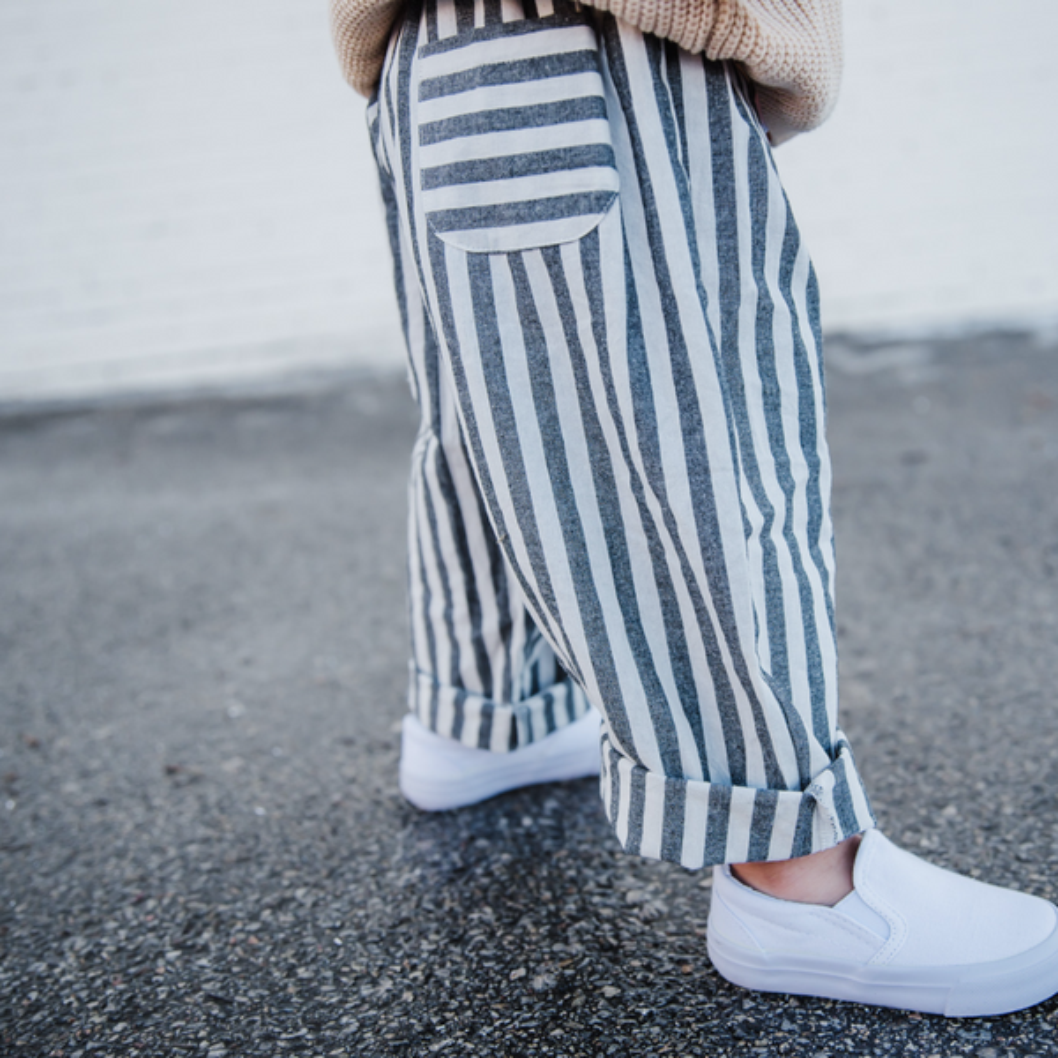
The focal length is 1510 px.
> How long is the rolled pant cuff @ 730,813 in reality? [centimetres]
11.1
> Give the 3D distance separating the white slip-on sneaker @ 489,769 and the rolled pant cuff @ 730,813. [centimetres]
21.5
